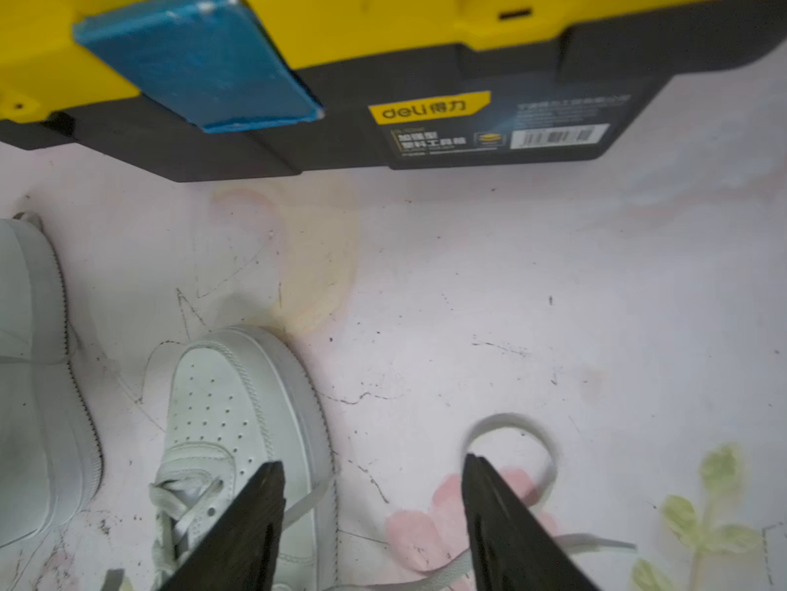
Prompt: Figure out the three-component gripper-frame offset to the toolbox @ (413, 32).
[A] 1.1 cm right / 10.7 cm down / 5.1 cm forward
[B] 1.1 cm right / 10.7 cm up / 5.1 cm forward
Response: B

